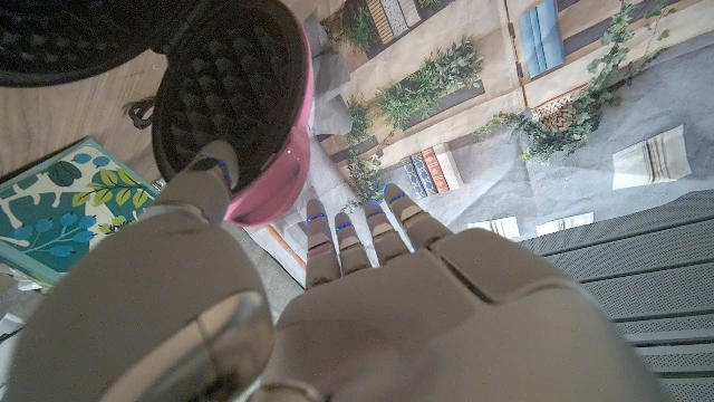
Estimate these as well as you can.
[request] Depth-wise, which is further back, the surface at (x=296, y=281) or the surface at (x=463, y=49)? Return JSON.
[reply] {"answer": "surface at (x=296, y=281)"}
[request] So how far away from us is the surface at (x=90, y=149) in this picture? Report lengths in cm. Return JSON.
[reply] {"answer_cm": 29.7}
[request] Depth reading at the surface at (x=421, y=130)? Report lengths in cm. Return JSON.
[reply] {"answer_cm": 66.9}
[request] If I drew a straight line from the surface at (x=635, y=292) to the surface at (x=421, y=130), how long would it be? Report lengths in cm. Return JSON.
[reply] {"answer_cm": 132.5}
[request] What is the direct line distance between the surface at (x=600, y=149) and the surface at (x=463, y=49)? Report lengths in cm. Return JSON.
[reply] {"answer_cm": 38.7}
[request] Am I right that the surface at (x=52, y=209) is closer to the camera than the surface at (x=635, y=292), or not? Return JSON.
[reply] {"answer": true}
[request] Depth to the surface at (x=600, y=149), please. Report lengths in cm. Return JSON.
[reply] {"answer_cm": 58.1}
